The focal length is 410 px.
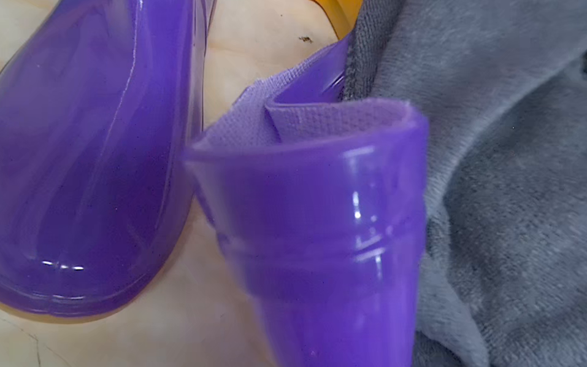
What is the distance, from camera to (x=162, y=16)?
174 millimetres

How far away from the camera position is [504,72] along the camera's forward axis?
0.104 meters

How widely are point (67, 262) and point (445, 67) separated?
135 millimetres

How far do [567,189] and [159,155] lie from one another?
0.147 metres

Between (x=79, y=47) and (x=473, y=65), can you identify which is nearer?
(x=473, y=65)

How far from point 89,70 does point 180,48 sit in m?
0.034

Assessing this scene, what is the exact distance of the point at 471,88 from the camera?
0.105 m

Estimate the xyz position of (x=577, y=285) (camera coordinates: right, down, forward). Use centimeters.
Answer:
(7.3, 2.4, 9.3)

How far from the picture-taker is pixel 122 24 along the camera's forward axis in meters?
0.174

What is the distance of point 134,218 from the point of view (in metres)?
0.167

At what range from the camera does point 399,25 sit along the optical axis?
116mm

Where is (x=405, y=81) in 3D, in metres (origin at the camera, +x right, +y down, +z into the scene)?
(0.032, -0.027, 0.112)

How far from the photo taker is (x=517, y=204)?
0.329ft

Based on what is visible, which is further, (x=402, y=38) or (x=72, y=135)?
(x=72, y=135)

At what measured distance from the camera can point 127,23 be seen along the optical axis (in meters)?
0.173

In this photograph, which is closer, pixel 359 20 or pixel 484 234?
pixel 484 234

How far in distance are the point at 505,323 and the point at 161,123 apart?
144mm

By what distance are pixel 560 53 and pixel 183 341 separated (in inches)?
7.05

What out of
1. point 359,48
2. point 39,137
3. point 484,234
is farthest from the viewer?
point 39,137

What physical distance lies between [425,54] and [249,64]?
0.678ft

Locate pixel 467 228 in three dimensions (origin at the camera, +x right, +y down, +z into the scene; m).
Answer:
(0.048, 0.012, 0.106)

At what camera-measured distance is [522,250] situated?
0.317 feet

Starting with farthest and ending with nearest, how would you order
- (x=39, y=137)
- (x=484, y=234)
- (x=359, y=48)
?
(x=39, y=137)
(x=359, y=48)
(x=484, y=234)
